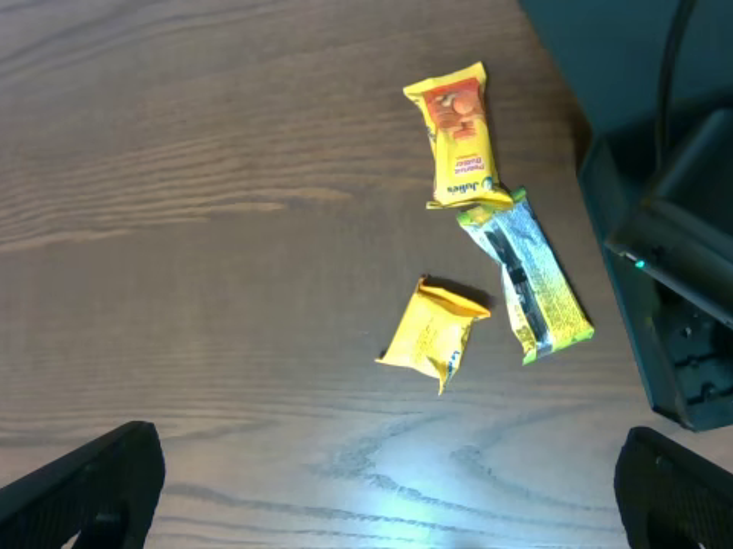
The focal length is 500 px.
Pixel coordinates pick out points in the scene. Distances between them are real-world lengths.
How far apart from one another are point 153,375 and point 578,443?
0.358 metres

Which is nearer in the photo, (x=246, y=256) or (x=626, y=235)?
(x=626, y=235)

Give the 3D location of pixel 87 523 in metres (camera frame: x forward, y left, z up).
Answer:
(0.077, 0.042, -0.038)

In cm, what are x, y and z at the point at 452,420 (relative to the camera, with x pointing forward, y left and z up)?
(37.5, -6.6, -11.1)

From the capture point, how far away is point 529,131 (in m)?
0.387

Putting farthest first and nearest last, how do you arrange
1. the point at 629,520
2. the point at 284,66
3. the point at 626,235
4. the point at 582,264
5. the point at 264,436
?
the point at 284,66
the point at 264,436
the point at 582,264
the point at 626,235
the point at 629,520

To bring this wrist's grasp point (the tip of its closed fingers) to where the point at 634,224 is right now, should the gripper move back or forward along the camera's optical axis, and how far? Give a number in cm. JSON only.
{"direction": "forward", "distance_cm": 7.4}

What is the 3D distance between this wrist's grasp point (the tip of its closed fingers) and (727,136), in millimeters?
142

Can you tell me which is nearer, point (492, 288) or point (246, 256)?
point (492, 288)

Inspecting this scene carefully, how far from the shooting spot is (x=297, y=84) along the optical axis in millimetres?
449

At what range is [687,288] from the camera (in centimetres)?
16.9

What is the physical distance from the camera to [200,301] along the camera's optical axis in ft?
1.466

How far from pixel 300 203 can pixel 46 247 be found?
0.893ft

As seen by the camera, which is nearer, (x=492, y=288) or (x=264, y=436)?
(x=492, y=288)

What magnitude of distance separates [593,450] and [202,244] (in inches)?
14.24

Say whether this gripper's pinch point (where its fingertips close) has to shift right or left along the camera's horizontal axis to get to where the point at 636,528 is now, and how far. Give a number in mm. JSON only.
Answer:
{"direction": "right", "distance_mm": 45}

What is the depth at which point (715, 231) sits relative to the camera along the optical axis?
0.480ft

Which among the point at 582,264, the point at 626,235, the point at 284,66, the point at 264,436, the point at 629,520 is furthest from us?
the point at 284,66

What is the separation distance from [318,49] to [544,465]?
395 mm

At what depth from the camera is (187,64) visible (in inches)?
19.12

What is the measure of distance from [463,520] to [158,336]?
303mm

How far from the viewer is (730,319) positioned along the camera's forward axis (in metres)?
0.166

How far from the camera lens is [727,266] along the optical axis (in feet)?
0.506

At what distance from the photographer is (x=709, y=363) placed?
23.9 cm

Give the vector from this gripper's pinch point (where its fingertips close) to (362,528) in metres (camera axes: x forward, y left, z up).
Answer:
(0.288, 0.006, -0.163)

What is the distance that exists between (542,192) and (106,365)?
0.414m

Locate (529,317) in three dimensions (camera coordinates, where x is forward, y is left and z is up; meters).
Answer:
(0.343, -0.114, -0.030)
